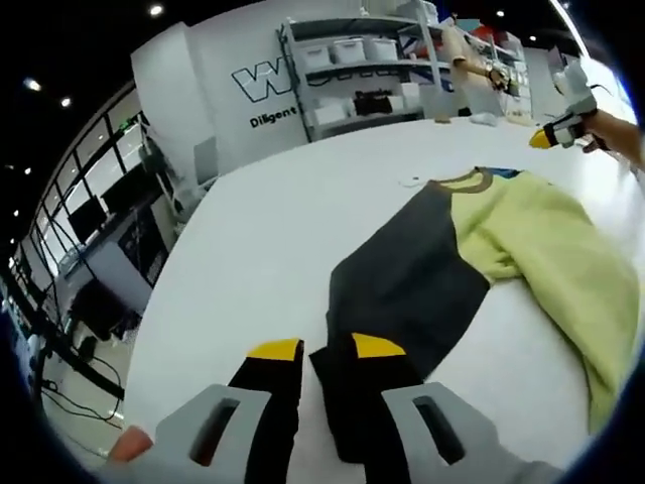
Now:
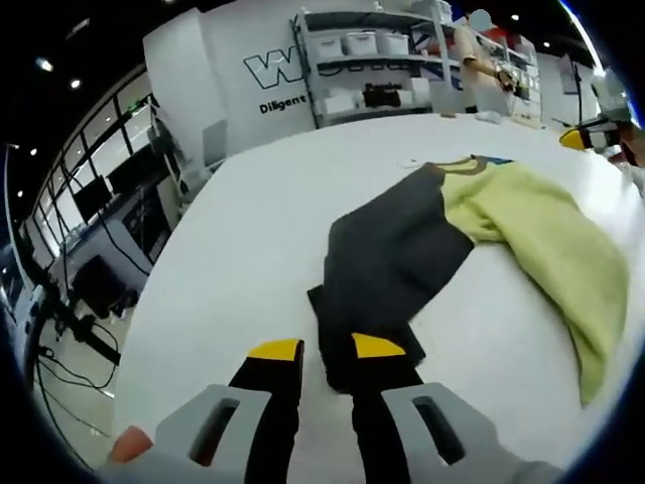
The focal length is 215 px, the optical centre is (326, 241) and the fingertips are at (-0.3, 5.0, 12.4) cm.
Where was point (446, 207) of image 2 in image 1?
[459, 239]
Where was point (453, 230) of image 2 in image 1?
[467, 269]
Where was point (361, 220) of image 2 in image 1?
[365, 261]
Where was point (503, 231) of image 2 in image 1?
[518, 262]
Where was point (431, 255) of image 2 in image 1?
[445, 303]
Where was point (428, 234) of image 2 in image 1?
[441, 276]
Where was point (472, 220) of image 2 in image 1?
[487, 254]
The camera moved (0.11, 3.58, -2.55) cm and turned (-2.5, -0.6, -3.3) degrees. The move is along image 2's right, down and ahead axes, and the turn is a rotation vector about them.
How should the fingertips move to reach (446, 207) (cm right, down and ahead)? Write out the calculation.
In image 1: (459, 239)
Lens distortion: too large to triangulate
Estimated depth ≈ 21.1 cm
Right of the camera ≈ 13.4 cm
Down from the camera ≈ -3.9 cm
Offset = (right, down, depth) − fingertips = (13.4, -3.9, 21.1) − (-0.3, 5.0, 12.4) = (13.7, -8.9, 8.7) cm
Between the fingers? no
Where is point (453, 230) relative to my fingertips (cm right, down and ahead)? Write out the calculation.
In image 1: (467, 269)
Lens distortion: too large to triangulate
Estimated depth ≈ 18.6 cm
Right of the camera ≈ 12.5 cm
Down from the camera ≈ -1.1 cm
Offset = (right, down, depth) − fingertips = (12.5, -1.1, 18.6) − (-0.3, 5.0, 12.4) = (12.8, -6.1, 6.2) cm
Between the fingers? no
